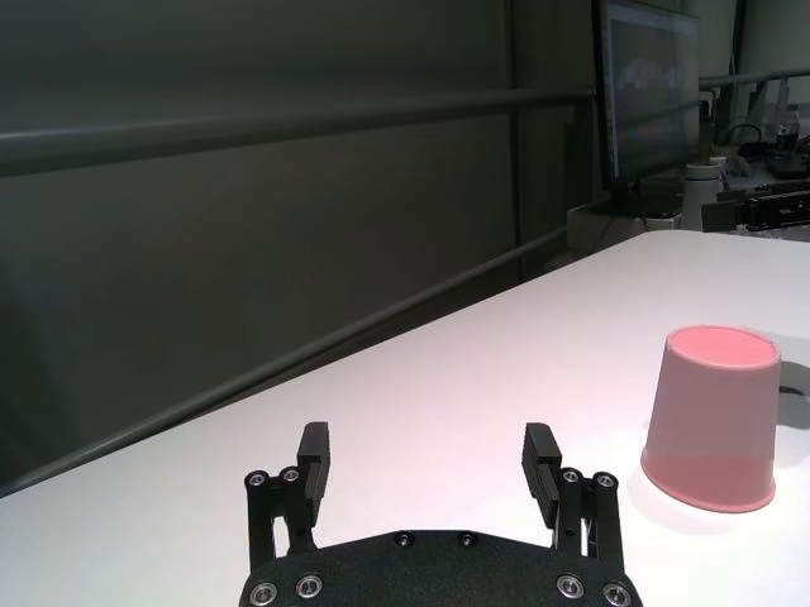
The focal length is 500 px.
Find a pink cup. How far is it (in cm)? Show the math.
Location: (706, 455)
Opposite edges: (706, 509), (715, 326)
Span in pixels = √((715 - 706)² + (509 - 326)²) = 183 px
Real span ≈ 9.9 cm
Distance = focal length · real span / span in pixels = 500 · 9.9 / 183 = 27.0 cm
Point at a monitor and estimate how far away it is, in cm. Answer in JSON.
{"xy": [646, 44], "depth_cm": 107.1}
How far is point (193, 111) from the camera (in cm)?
78.4
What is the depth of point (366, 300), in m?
1.127
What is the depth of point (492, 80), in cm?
132.0
